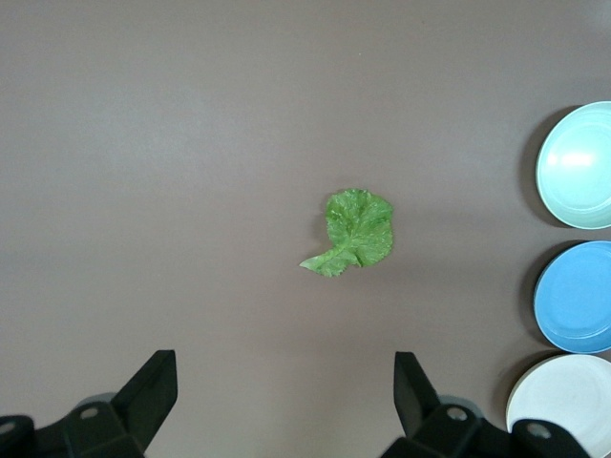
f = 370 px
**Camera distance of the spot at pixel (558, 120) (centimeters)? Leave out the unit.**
58.6

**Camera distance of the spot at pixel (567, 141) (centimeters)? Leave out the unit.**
58.5

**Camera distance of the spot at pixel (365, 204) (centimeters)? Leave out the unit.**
59.1

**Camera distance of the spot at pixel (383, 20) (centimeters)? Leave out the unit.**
55.4

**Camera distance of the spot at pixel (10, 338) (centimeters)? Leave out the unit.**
61.7

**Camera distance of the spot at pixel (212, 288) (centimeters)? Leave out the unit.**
61.4

